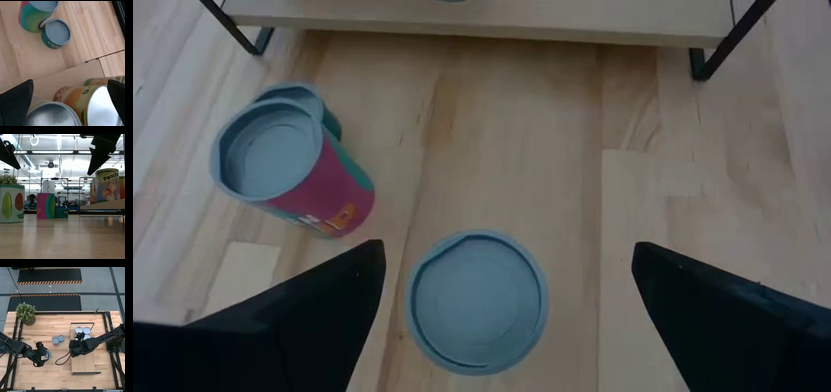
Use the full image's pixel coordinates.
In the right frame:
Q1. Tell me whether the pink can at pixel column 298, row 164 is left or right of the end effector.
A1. To grasp the pink can at pixel column 298, row 164, the jaws have to slide left.

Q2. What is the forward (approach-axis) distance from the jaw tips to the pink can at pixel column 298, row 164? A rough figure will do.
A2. The forward distance from the fingertips along the approach axis to the pink can at pixel column 298, row 164 is 94 mm.

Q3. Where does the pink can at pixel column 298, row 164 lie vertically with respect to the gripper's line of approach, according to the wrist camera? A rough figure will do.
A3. Seen from the wrist camera, the pink can at pixel column 298, row 164 sits off the gripper axis vertically, at 7 mm up.

